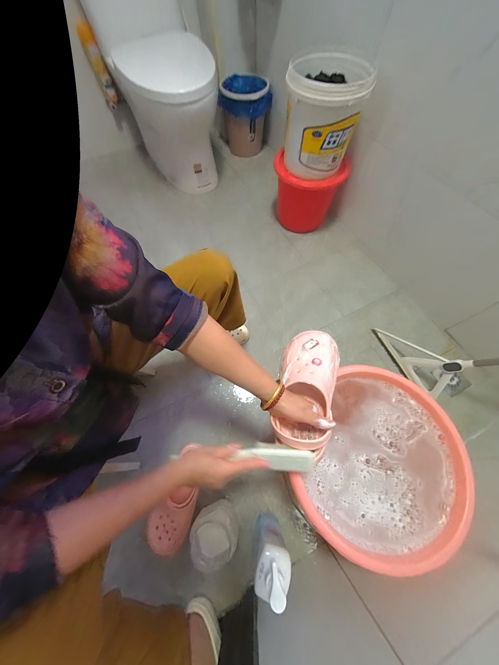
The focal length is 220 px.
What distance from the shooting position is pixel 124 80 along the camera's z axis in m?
0.955

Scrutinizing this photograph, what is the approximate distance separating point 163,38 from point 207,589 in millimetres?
2158

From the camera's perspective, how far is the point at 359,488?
433 mm

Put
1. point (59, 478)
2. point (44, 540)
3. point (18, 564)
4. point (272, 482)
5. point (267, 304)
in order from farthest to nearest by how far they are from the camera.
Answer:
1. point (267, 304)
2. point (272, 482)
3. point (59, 478)
4. point (44, 540)
5. point (18, 564)

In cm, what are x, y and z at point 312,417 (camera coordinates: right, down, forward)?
(10.3, 14.0, 36.7)

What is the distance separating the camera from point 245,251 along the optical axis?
114.3 centimetres

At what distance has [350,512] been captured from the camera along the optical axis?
0.417 metres

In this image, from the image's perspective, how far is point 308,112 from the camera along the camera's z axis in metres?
0.731

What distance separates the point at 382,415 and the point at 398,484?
0.419 feet

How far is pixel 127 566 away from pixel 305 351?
75.8cm

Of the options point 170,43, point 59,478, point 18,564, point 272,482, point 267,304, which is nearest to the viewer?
point 18,564

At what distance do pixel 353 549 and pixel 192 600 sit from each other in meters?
0.497

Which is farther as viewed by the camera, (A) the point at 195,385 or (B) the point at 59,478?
(A) the point at 195,385

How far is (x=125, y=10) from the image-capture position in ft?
3.305

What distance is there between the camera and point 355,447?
1.523 feet

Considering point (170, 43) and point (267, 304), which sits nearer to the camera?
point (267, 304)

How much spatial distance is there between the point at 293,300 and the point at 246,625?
0.961m

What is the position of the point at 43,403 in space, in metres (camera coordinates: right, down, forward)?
(-0.202, 0.070, 0.217)

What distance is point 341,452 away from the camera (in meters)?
0.462

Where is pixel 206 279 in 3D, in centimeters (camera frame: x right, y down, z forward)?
(-8.5, -10.7, 44.4)

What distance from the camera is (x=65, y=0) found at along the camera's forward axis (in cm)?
97.8

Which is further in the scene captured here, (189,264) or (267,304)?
(267,304)

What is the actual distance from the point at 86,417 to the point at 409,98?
1280 mm
